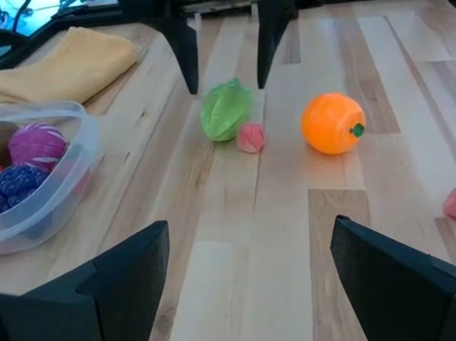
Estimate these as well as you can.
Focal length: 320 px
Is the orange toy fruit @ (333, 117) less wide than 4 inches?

Yes

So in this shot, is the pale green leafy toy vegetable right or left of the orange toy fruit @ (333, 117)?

Left

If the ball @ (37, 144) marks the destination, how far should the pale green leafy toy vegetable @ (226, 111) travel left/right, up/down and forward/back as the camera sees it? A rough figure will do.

Left: 7 inches, down: 1 inch, back: 1 inch

